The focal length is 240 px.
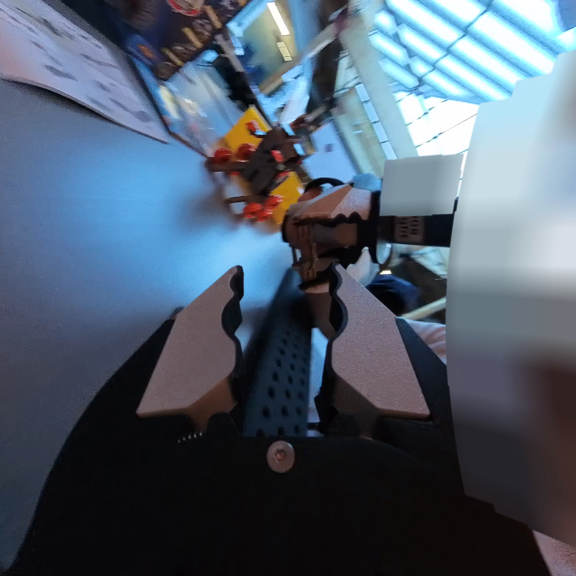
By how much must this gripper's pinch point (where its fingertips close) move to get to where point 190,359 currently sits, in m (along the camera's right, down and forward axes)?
(-0.030, 0.037, -0.076)

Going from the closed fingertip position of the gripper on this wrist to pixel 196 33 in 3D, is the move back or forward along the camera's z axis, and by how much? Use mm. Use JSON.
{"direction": "forward", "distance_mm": 220}

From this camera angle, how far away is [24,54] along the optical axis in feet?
0.573

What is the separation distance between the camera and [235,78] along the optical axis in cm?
370.2

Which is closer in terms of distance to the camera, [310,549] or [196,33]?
[310,549]

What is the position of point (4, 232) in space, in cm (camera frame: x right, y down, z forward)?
(-14.2, -2.8, 12.1)

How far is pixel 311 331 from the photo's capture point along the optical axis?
0.417m

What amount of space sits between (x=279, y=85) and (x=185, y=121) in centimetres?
590.7

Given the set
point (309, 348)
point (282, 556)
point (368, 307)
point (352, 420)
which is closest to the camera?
point (282, 556)

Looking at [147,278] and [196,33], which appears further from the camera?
[196,33]

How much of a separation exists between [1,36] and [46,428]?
0.848 ft

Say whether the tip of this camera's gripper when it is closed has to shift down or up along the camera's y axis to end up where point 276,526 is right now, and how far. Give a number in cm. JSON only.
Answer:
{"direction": "down", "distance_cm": 5.5}

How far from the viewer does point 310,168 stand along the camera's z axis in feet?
12.619

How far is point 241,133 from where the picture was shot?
62.1 centimetres

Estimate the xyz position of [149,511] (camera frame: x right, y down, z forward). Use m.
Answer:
(-0.025, 0.040, 0.043)

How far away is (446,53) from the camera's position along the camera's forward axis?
4.978 m

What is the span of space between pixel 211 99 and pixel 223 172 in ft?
1.427

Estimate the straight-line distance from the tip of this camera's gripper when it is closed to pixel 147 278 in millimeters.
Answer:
114

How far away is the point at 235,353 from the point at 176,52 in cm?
52.5

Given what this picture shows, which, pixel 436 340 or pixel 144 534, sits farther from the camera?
pixel 436 340

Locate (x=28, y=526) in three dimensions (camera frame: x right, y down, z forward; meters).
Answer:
(-0.094, 0.086, 0.087)

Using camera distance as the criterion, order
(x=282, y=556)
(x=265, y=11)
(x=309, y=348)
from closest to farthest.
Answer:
(x=282, y=556)
(x=309, y=348)
(x=265, y=11)

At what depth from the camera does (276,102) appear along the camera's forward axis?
4786 mm

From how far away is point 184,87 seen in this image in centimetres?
53.0

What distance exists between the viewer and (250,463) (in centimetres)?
4.9

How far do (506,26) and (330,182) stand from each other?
6975mm
